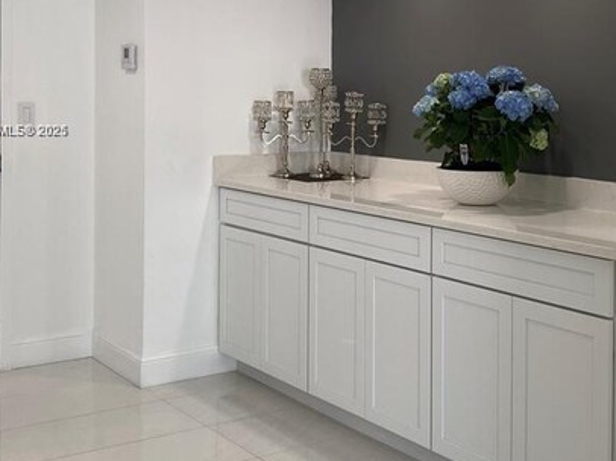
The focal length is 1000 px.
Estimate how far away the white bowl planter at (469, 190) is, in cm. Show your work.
Edge pixels: (439, 185), (510, 188)
True size ≈ 25.1 cm
Size in the image = sqrt((510 - 439)^2 + (188 - 185)^2) = 71 px
Depth = focal length * true size / size in the image = 1000 * 25.1 / 71 = 353.5 cm
